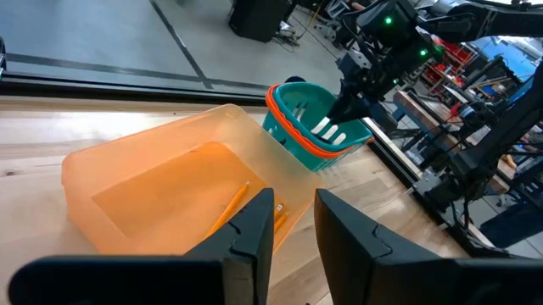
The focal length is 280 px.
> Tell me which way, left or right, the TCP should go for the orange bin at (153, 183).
Left
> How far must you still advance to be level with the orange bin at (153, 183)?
7.9 in
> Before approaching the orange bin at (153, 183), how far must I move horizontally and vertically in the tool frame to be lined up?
Left by 6.1 in, down by 3.5 in
